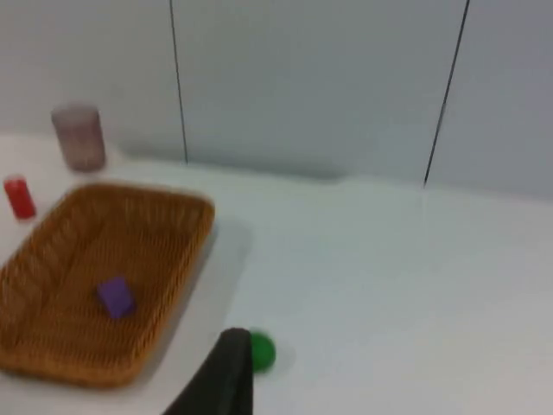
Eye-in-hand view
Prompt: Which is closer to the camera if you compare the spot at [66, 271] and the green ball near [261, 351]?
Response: green ball near [261, 351]

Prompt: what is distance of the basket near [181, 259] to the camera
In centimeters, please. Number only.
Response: 59.1

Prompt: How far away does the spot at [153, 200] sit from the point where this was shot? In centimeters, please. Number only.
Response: 69.6

